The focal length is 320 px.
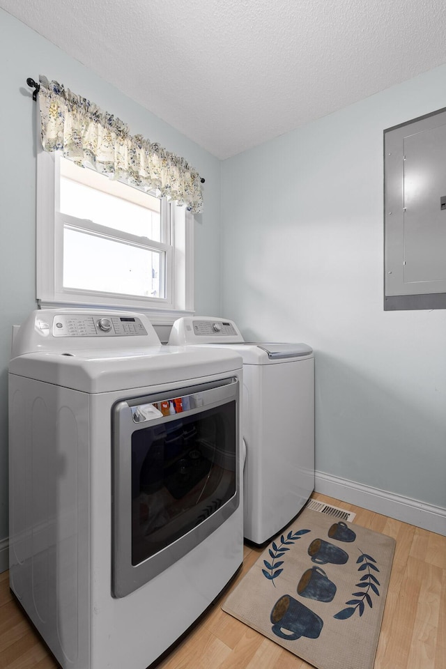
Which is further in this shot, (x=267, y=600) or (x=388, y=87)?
(x=388, y=87)

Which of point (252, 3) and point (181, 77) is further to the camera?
point (181, 77)

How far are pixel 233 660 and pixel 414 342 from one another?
160cm

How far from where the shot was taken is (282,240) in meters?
2.29

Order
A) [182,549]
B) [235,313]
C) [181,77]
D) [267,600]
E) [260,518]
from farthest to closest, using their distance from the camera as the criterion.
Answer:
[235,313] → [181,77] → [260,518] → [267,600] → [182,549]

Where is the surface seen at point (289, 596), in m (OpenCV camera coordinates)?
(0.26, 1.02, 1.26)

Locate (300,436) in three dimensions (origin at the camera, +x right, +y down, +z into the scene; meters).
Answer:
(0.44, 0.58, 1.83)

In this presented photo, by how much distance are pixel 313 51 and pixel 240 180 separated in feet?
3.33

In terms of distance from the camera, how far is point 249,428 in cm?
150

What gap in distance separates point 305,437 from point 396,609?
0.84 m

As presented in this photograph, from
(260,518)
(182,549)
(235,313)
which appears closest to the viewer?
(182,549)

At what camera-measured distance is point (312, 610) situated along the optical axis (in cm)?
120

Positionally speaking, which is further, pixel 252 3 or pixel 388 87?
pixel 388 87

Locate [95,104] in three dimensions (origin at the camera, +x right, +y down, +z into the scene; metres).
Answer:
(-0.68, -1.22, 1.72)

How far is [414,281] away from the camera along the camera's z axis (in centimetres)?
176

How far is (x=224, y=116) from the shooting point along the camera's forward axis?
2127mm

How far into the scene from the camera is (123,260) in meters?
2.09

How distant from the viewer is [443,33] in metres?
1.50

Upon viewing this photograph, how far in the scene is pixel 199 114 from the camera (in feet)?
6.92

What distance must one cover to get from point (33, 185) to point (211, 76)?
113 cm

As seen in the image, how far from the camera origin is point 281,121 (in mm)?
2170

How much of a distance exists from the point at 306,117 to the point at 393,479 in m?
2.30

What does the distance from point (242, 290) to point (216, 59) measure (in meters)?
1.39
